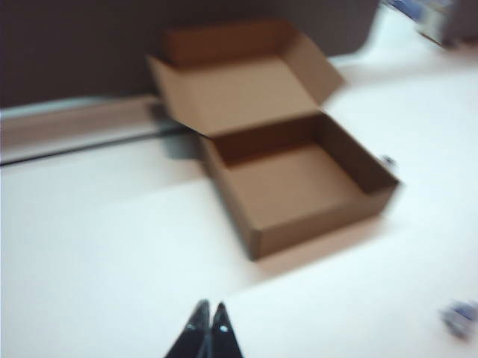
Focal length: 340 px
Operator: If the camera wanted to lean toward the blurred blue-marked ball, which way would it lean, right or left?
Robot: right
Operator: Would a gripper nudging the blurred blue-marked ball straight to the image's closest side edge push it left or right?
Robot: right
